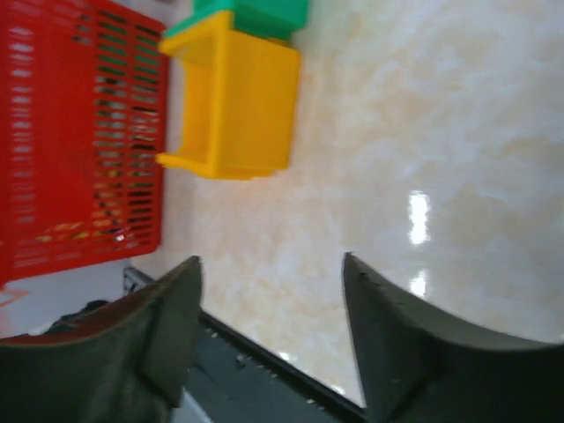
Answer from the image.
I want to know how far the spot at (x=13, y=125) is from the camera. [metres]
Somewhere near 0.435 m.

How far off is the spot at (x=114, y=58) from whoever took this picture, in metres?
0.499 m or so.

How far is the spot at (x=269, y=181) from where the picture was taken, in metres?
About 0.339 m.

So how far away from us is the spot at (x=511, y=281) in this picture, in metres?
It's about 0.170 m away.

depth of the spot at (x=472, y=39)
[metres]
Estimated at 0.183 m.

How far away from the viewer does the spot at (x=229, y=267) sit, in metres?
I'd estimate 0.409 m.

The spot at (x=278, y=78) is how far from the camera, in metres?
0.284 m or so.

